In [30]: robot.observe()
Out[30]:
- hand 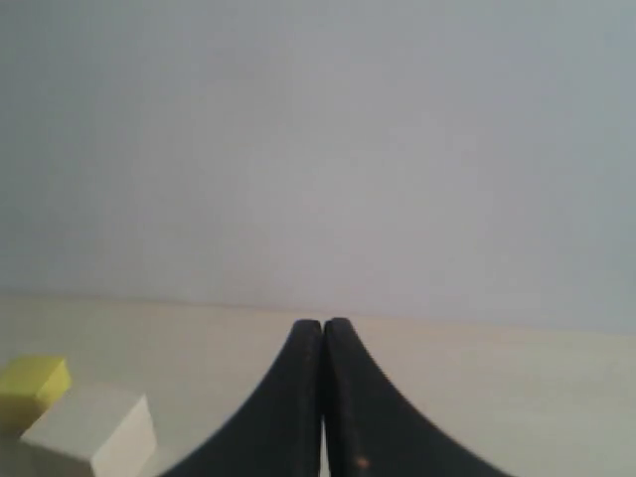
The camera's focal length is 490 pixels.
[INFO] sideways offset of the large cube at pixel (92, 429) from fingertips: 20.0cm left
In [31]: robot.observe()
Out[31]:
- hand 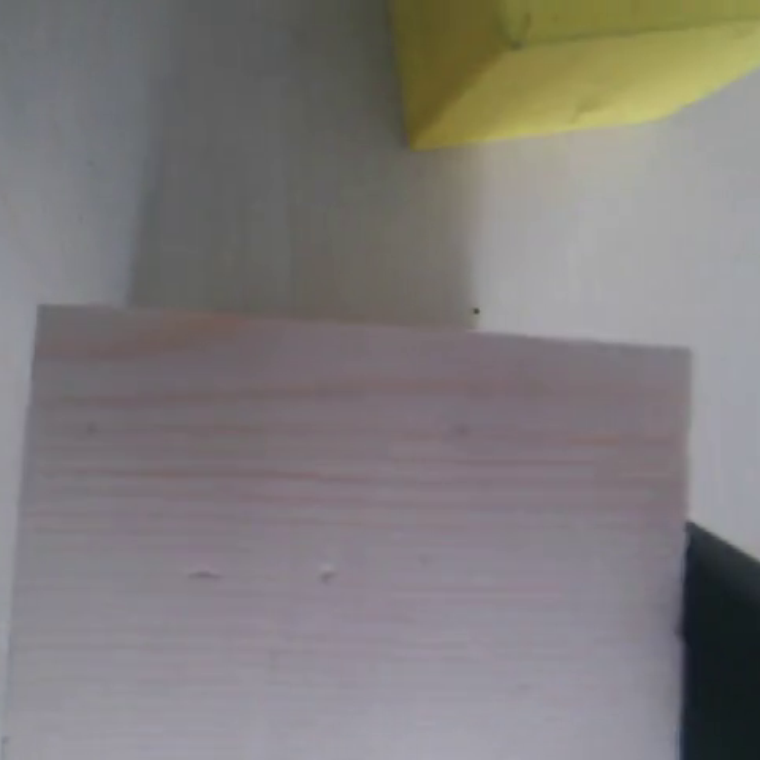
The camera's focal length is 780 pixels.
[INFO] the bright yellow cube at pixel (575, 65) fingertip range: 9.3cm
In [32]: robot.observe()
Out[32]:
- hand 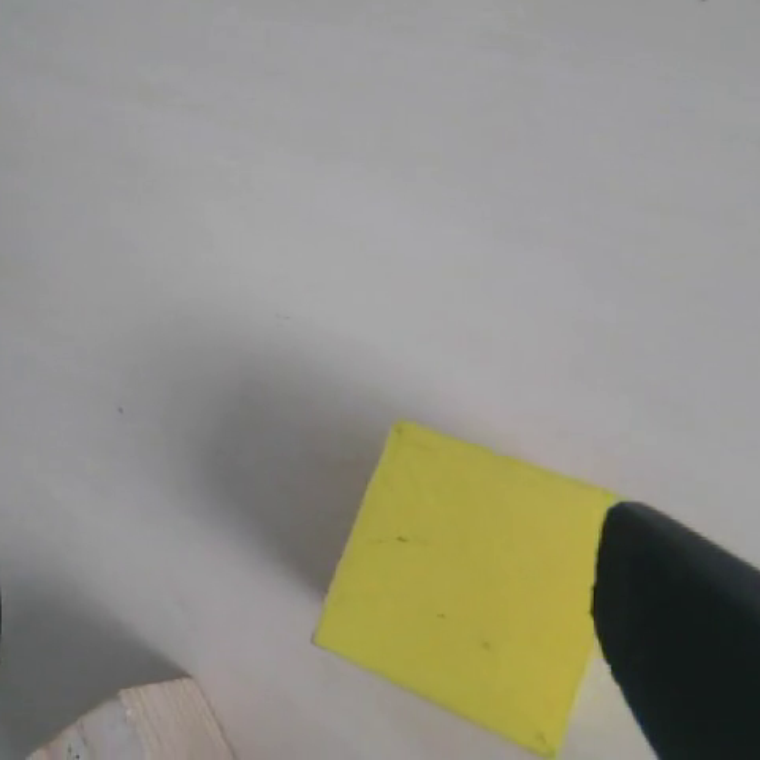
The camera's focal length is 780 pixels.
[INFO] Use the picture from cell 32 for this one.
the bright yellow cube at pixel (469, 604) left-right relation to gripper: Right
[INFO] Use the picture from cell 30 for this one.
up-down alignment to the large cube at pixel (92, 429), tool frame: 26.0cm down
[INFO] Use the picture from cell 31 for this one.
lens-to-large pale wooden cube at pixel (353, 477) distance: 9.7cm
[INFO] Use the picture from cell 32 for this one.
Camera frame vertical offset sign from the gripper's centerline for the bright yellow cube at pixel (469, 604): Down
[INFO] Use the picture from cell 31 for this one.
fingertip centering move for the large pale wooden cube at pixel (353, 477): 0.6cm right and 2.5cm up
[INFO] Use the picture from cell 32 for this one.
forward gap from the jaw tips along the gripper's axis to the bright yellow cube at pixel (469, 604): 4.9cm
